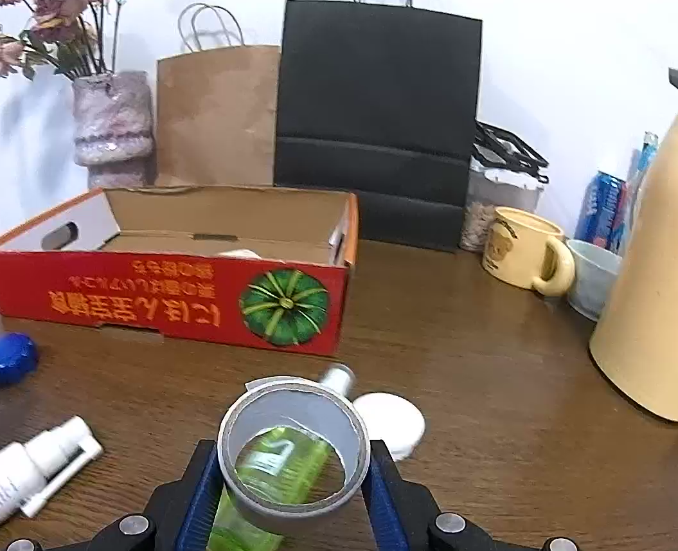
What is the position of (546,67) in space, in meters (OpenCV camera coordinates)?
(0.331, -0.340, 0.500)

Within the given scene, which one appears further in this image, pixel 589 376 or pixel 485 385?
pixel 589 376

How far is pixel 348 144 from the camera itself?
0.483 metres

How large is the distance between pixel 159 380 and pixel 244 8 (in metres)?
0.568

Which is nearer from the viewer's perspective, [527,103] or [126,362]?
[126,362]

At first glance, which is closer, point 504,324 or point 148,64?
point 504,324

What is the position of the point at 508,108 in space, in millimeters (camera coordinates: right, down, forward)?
(265, -267, 538)

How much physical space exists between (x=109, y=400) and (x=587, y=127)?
719 mm

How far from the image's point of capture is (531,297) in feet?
1.375

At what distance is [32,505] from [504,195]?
56.2 centimetres

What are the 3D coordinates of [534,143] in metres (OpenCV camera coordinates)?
(0.312, -0.221, 0.553)

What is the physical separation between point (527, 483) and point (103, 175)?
0.639 meters

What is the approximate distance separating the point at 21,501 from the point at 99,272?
17.0cm

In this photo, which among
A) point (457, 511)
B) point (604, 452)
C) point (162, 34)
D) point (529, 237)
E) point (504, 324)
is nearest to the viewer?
point (457, 511)

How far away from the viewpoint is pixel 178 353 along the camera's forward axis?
255mm

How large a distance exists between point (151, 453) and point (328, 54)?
46.9cm

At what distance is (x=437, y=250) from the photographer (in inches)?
20.21

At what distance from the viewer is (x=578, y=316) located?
0.393 metres

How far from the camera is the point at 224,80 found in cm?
50.5

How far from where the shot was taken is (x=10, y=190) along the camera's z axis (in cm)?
64.8

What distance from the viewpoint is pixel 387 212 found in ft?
1.662

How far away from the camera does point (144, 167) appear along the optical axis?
0.567m

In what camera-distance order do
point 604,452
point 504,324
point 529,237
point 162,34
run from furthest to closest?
1. point 162,34
2. point 529,237
3. point 504,324
4. point 604,452
